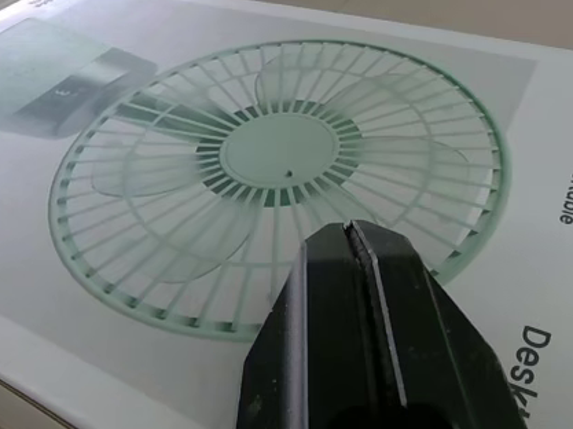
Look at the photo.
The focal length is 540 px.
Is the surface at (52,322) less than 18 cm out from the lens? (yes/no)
yes
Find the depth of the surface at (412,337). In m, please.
approx. 0.070 m
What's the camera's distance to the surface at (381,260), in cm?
approx. 8.6 cm
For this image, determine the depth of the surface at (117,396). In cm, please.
approx. 9.1 cm
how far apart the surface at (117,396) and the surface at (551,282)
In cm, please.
approx. 7.9 cm
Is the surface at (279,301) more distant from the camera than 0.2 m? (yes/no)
no
